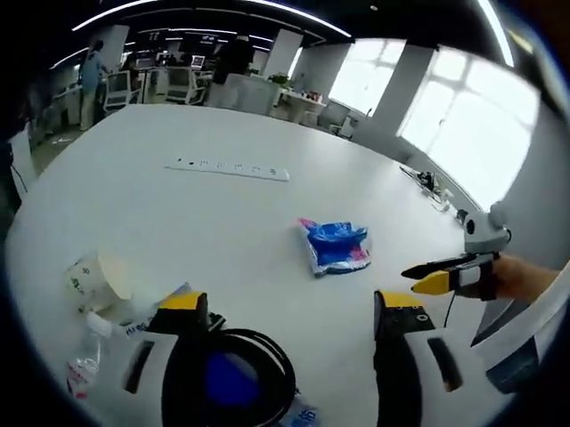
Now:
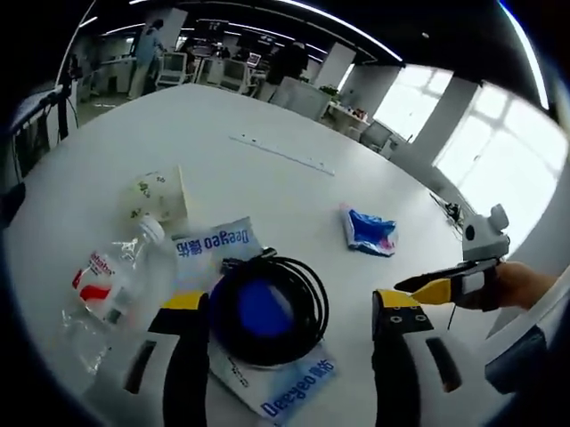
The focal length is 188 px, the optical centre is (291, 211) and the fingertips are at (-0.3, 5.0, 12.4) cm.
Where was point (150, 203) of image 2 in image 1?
[87, 298]
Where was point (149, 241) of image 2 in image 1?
[101, 338]
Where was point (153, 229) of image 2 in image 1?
[100, 326]
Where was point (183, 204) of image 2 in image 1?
[113, 292]
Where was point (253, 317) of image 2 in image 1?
[218, 388]
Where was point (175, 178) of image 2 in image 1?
[98, 268]
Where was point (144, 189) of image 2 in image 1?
[77, 286]
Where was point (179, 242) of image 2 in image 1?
[127, 328]
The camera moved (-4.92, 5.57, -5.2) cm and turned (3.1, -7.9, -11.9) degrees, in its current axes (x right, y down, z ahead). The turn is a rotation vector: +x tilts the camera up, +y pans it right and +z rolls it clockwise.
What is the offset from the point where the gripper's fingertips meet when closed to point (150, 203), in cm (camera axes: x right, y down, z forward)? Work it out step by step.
Match in image 1: (87, 298)
Lens distortion: too large to triangulate
Depth by eye ≈ 15.3 cm
Right of the camera ≈ -14.5 cm
Down from the camera ≈ -0.8 cm
From the fingertips = (right, down, depth) - fingertips = (-14.5, -0.8, 15.3) - (-0.3, 5.0, 12.4) = (-14.2, -5.8, 2.9) cm
If I closed now, would that point be between the fingertips? no
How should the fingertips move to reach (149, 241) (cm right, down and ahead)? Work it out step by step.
Match in image 1: (101, 338)
Lens distortion: too large to triangulate
Depth by eye ≈ 14.1 cm
Right of the camera ≈ -13.6 cm
Down from the camera ≈ 2.9 cm
From the fingertips = (right, down, depth) - fingertips = (-13.6, 2.9, 14.1) - (-0.3, 5.0, 12.4) = (-13.3, -2.1, 1.7) cm
If I closed now, would that point be between the fingertips? no
